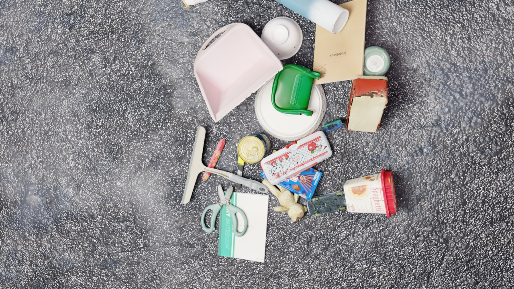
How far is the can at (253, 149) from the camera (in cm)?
103.8
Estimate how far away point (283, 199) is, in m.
1.037
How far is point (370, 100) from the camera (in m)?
0.897
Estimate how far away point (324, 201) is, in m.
1.038
